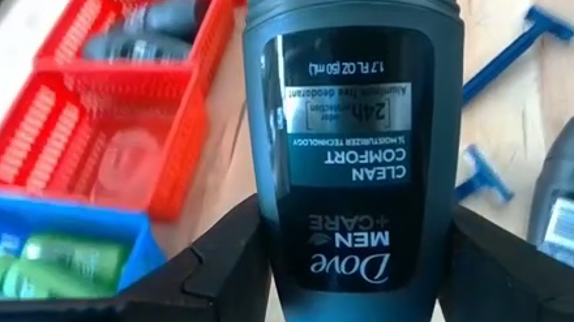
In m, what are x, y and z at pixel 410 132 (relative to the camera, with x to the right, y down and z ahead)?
(0.023, -0.005, 0.077)

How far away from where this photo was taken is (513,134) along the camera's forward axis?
11.32 inches

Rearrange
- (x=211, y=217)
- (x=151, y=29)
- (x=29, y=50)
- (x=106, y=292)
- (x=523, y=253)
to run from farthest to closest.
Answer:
(x=29, y=50), (x=151, y=29), (x=211, y=217), (x=106, y=292), (x=523, y=253)

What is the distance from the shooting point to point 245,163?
0.327 m

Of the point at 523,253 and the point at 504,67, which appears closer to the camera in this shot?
the point at 523,253

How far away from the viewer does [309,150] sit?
3.12 inches

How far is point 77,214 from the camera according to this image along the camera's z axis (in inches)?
10.69

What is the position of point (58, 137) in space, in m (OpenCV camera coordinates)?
(-0.192, -0.020, 0.364)

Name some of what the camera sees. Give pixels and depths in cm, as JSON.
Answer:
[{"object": "dark grey Dove roll-on bottle", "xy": [354, 97], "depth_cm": 7.5}]

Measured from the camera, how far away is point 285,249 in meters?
0.088

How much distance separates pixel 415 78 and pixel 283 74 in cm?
2.4

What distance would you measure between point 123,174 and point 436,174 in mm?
307

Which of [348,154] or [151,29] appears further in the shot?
[151,29]

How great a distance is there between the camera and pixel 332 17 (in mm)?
72

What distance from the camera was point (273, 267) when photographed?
9.4 centimetres

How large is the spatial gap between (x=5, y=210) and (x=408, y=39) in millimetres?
315

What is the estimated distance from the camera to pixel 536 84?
0.301 meters

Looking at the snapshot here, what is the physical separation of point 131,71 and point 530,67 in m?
0.304
